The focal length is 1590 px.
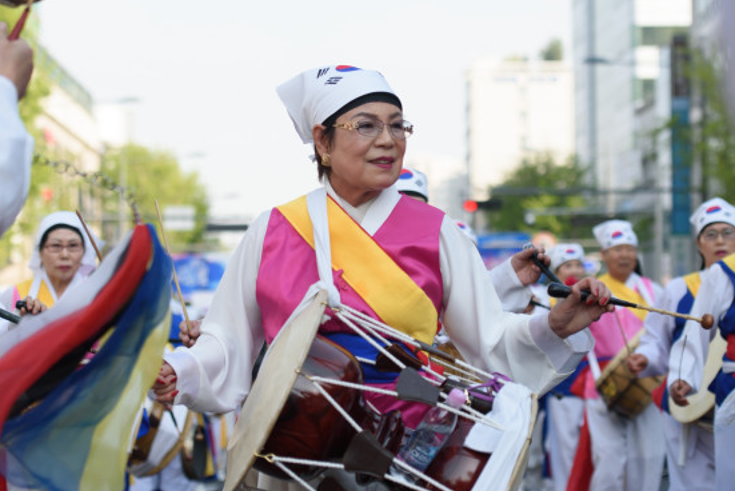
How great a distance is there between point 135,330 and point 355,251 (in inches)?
59.6

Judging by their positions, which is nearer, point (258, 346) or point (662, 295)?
point (258, 346)

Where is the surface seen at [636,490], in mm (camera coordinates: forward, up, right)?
(11860, -1821, 2004)

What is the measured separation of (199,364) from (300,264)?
461 millimetres

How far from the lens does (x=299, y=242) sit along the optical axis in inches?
201

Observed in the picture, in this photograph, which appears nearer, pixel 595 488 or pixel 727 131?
pixel 595 488

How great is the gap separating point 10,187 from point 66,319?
0.35 metres

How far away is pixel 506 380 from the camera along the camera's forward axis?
4636 mm

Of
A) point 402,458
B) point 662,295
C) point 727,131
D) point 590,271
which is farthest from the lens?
point 727,131

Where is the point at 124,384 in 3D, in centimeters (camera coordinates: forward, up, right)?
(361, -32, -55)

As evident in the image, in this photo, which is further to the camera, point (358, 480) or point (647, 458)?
point (647, 458)

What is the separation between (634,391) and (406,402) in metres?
7.16

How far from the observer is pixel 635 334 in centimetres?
1267

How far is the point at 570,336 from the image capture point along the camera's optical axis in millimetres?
5026

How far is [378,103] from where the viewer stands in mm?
5274

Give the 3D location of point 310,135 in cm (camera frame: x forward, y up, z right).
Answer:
(549, 38, -20)

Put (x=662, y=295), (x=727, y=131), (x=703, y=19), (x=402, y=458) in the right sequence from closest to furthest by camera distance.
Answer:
1. (x=402, y=458)
2. (x=662, y=295)
3. (x=727, y=131)
4. (x=703, y=19)

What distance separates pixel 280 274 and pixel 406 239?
1.36 ft

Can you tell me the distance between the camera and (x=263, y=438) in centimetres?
438

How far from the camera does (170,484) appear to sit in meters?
12.8

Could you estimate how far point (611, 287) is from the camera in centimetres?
1225

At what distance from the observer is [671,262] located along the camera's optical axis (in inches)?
2170

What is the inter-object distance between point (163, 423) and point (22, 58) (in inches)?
268
